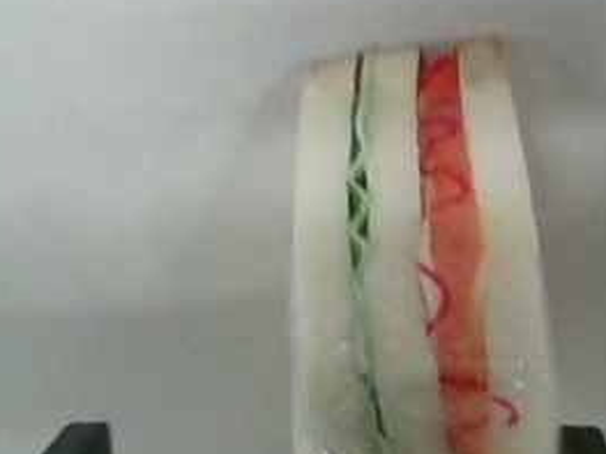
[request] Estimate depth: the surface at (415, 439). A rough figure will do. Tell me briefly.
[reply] 17 cm from the camera.
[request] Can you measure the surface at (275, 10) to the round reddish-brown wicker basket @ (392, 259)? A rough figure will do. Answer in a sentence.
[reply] I can't see the round reddish-brown wicker basket here.
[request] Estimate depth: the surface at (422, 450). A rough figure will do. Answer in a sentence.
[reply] The camera is 17 cm from the surface at (422, 450).
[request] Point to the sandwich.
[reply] (425, 293)
